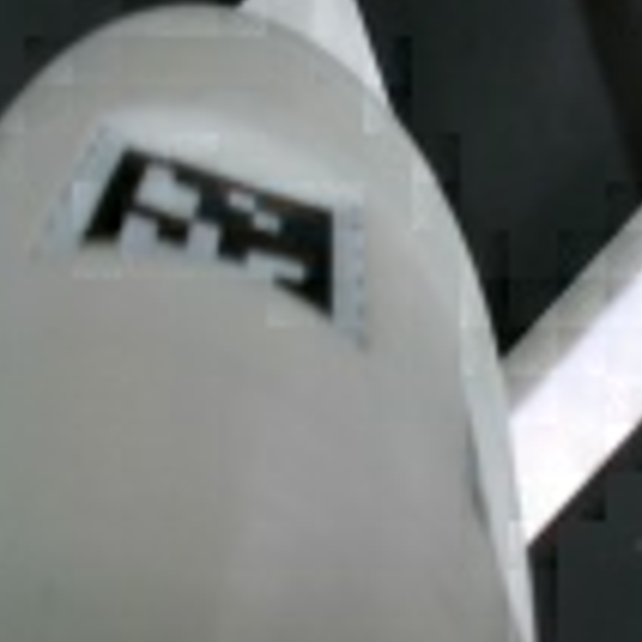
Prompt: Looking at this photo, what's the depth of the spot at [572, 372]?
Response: It's 0.247 metres away.

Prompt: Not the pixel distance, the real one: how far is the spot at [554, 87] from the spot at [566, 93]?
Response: That's roughly 0.004 metres.

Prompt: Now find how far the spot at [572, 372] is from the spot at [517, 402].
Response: About 0.015 metres, straight-line.

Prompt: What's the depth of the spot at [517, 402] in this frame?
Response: 0.250 metres, roughly.

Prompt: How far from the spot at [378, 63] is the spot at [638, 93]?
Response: roughly 0.076 metres

